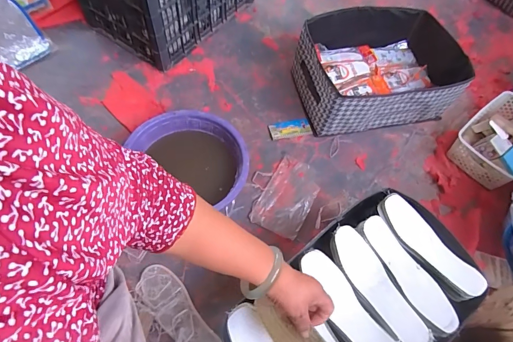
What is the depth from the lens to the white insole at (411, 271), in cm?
61.9
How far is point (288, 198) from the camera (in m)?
0.86
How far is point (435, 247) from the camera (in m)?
0.63
